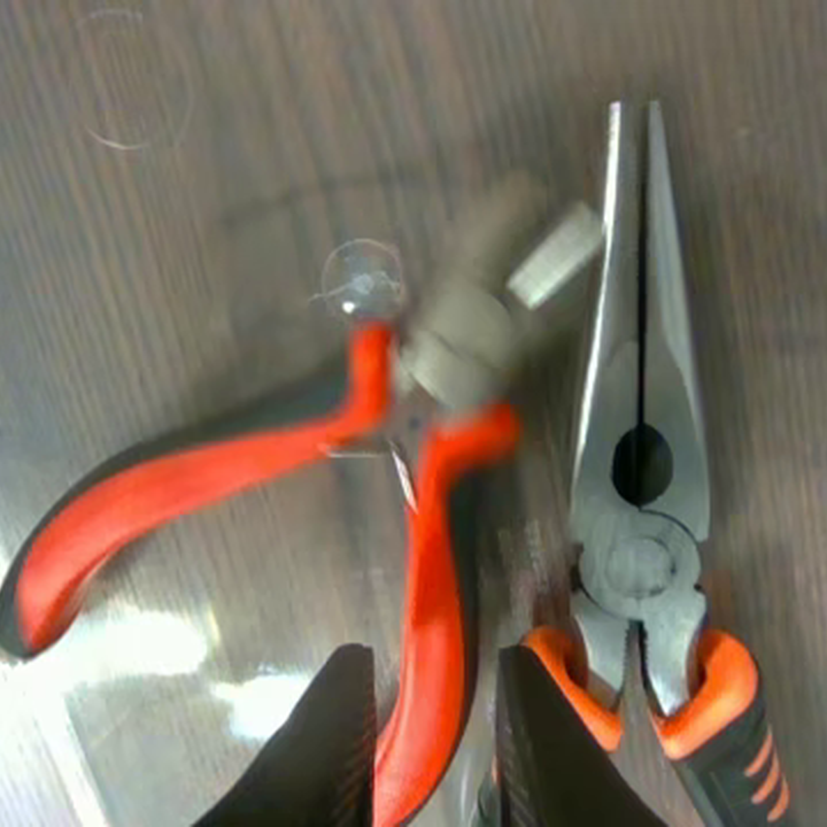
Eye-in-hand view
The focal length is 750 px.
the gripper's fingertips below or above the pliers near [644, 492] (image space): Below.
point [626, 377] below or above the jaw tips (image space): Above.
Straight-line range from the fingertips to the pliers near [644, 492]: 39 millimetres.
